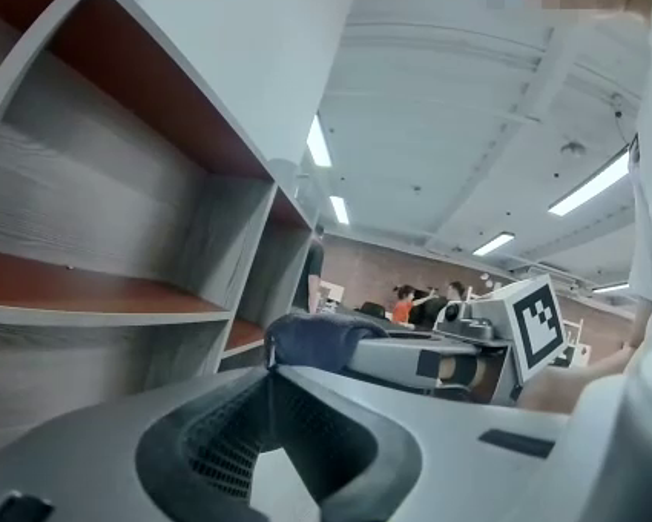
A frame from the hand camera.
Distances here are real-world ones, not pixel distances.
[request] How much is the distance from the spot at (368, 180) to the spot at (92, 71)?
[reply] 3.68 metres.
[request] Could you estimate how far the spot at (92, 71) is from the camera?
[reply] 0.11 metres.
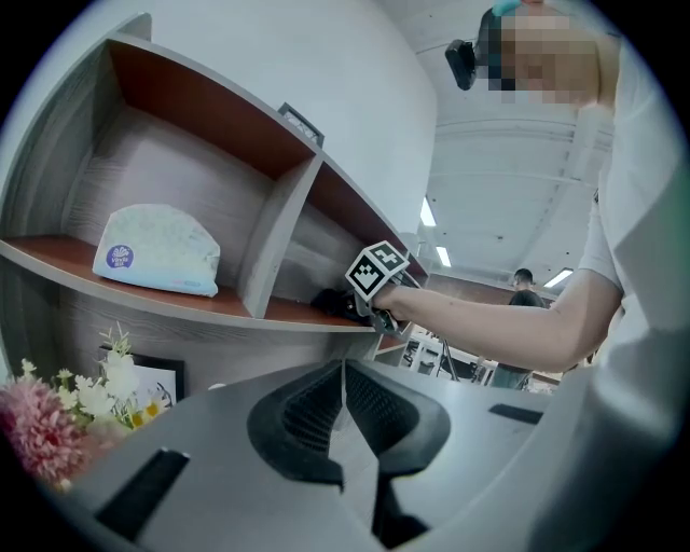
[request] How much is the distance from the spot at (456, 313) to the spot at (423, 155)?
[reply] 0.88 metres.
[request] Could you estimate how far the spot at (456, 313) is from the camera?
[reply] 0.21 metres.
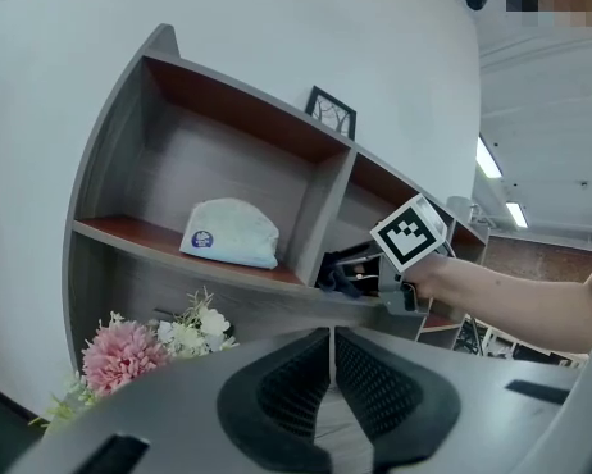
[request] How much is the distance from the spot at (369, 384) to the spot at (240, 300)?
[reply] 0.33 metres.
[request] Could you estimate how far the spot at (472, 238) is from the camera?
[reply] 0.44 metres.
